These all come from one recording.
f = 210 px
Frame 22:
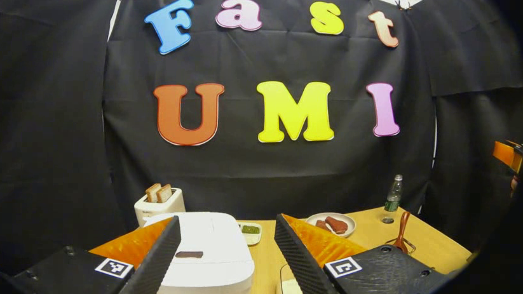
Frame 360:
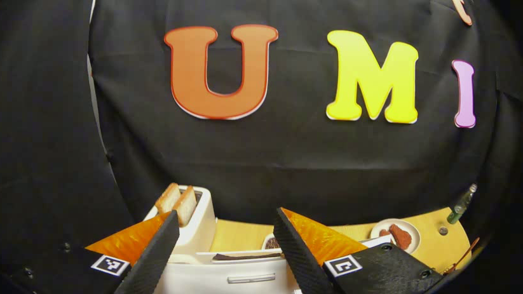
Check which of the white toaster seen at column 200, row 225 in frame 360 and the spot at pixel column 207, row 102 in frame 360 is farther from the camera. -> the spot at pixel column 207, row 102 in frame 360
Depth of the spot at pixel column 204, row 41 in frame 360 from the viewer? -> 46.7 cm
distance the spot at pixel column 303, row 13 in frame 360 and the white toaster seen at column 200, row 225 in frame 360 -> 65.9 cm
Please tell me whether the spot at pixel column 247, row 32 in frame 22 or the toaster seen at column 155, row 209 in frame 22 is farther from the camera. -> the spot at pixel column 247, row 32 in frame 22
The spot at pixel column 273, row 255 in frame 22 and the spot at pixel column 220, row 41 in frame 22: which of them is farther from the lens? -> the spot at pixel column 220, row 41 in frame 22
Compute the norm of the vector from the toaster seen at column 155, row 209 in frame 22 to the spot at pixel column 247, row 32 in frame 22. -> 90.7 cm
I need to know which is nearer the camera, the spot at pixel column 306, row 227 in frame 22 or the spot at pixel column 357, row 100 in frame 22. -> the spot at pixel column 306, row 227 in frame 22
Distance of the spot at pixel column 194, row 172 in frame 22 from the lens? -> 82.6 cm
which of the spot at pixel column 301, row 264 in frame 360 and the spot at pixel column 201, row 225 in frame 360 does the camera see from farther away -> the spot at pixel column 201, row 225 in frame 360
